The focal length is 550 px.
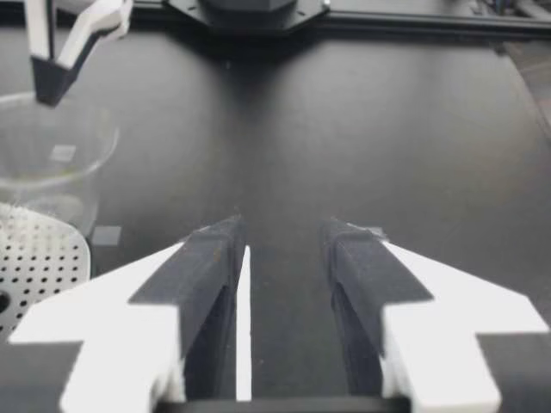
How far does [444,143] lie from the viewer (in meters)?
0.54

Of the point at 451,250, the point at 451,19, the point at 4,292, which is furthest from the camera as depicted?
the point at 451,19

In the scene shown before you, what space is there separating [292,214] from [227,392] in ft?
0.53

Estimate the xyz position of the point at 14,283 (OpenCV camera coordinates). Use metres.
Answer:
(-0.184, 0.053, 0.363)

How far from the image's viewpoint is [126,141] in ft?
1.64

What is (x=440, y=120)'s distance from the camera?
558mm

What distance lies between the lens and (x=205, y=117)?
52.9 centimetres

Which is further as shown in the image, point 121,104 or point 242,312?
point 121,104

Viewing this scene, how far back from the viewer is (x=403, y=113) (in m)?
0.56

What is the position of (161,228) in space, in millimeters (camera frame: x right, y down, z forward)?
(-104, 20, 436)

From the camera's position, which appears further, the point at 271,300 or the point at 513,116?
the point at 513,116

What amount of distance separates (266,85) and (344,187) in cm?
15.6

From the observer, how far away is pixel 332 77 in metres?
0.59

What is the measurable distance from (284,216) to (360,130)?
13.6 cm

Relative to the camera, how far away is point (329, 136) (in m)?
0.53

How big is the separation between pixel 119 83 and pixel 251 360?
32.5 cm

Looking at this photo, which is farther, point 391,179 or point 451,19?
point 451,19

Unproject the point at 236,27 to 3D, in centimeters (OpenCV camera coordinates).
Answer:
(-6.2, -19.2, 60.1)

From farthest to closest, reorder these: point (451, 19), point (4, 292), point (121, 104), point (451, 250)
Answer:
point (451, 19)
point (121, 104)
point (451, 250)
point (4, 292)

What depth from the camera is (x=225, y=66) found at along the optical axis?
1.919ft

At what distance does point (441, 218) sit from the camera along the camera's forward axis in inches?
18.51

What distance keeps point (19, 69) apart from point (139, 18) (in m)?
0.15

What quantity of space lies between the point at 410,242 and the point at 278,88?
22.2 centimetres
